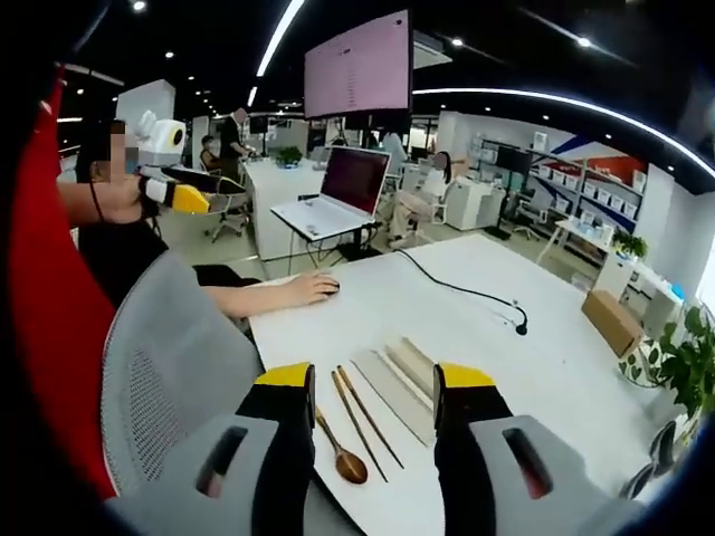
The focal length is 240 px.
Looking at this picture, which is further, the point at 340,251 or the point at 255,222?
the point at 340,251

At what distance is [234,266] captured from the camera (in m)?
2.056

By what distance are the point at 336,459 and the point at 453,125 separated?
7227 millimetres

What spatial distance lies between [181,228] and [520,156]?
5574 mm

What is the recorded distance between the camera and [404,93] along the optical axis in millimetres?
524

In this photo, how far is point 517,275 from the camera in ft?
2.763

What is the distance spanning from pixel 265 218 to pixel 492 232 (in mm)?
3686

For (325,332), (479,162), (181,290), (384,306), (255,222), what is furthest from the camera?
(479,162)

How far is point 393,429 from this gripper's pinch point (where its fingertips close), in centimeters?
29.5

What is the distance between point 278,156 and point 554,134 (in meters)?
6.233

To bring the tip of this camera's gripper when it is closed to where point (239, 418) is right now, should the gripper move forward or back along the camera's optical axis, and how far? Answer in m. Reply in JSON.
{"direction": "back", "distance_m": 0.071}

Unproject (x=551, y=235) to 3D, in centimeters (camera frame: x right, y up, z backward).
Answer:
(390.2, 53.9, -396.0)

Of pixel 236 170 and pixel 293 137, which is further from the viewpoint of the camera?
pixel 293 137

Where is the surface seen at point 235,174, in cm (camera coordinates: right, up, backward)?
(-223.5, 142.1, -328.8)

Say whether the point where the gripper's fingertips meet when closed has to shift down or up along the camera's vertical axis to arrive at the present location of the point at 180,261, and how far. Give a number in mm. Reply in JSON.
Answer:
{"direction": "up", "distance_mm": 52}

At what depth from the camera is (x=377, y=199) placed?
2.614 ft

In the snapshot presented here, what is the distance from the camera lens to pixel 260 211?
202.0 cm

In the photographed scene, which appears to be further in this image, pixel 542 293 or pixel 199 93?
pixel 199 93

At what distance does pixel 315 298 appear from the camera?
1.896 ft

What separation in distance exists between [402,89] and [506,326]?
0.721 m

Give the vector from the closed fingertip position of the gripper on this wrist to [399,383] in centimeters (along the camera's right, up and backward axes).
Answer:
(4.5, -18.0, -27.6)

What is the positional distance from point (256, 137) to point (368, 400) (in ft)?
15.940

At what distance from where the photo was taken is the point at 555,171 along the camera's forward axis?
3952 mm

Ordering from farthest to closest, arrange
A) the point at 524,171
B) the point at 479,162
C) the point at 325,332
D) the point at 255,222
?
1. the point at 479,162
2. the point at 524,171
3. the point at 255,222
4. the point at 325,332

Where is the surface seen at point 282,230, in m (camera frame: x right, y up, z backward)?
(-0.865, 0.292, -2.214)

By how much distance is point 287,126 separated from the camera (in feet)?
14.478

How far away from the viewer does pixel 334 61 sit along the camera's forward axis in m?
0.660
